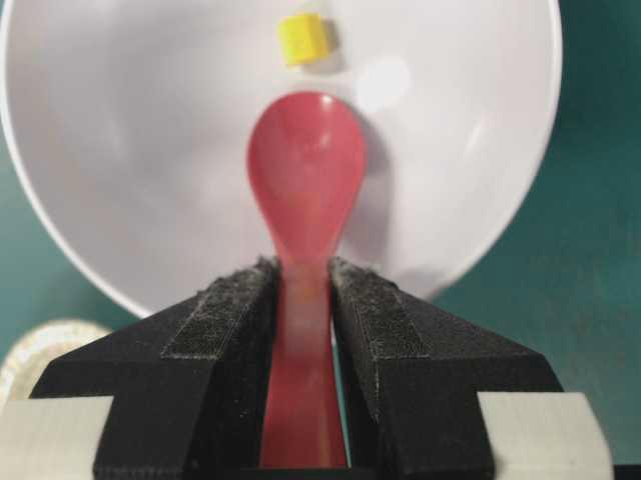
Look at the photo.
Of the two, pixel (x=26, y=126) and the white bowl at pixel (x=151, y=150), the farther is the white bowl at pixel (x=151, y=150).
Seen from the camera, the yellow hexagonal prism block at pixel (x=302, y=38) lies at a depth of 21.5 cm.
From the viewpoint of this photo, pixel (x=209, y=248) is 21.3 cm away.
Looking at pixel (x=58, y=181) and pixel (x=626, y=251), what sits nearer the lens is pixel (x=58, y=181).
